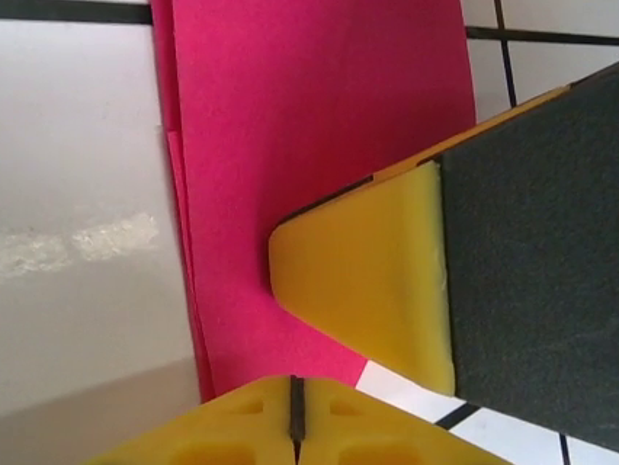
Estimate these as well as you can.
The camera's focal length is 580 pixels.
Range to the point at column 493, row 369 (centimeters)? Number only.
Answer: 8.5
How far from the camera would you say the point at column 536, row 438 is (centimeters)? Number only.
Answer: 17.6
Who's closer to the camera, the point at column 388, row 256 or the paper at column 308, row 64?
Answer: point at column 388, row 256
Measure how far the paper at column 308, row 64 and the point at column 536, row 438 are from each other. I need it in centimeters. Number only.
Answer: 13.0
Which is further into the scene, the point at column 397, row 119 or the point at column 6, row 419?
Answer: point at column 397, row 119
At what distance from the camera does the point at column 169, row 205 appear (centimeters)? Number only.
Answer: 10.0
